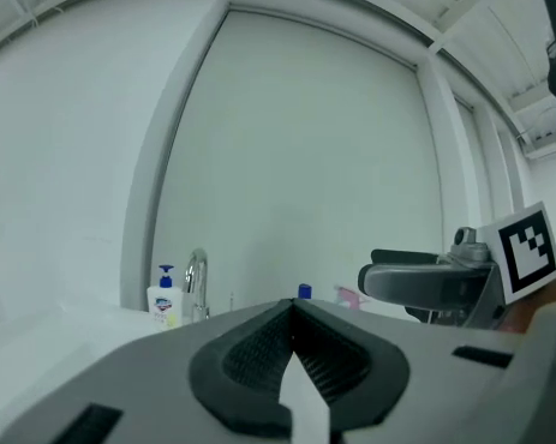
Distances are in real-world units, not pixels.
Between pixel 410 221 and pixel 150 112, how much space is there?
122.8 cm

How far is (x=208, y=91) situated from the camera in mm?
659

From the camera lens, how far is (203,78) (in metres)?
0.66

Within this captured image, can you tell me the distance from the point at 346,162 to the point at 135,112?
853 millimetres

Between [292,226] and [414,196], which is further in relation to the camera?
[414,196]

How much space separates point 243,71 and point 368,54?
3.083 ft

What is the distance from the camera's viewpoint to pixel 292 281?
26.87 inches

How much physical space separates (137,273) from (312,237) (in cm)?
64.3

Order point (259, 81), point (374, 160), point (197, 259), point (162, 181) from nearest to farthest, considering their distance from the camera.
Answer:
point (197, 259)
point (162, 181)
point (259, 81)
point (374, 160)

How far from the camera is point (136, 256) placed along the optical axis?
1.678ft

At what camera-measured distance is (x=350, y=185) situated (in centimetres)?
75.6

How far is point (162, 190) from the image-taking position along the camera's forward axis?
2.002ft

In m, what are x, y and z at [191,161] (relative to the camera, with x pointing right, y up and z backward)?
(-0.333, 0.226, -0.635)

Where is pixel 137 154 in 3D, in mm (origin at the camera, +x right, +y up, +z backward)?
(-429, 196, -452)

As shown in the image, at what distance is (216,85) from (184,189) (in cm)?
49.6

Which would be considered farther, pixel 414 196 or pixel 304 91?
pixel 414 196

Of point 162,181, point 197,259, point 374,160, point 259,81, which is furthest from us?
point 374,160

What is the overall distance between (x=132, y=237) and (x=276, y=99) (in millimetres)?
790

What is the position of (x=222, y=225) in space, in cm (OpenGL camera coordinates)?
(-20.0, -1.2, -64.6)

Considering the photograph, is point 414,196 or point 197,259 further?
point 414,196

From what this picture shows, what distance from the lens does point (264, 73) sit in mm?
714

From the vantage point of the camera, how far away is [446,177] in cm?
87.8

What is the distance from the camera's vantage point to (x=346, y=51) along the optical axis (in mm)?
836
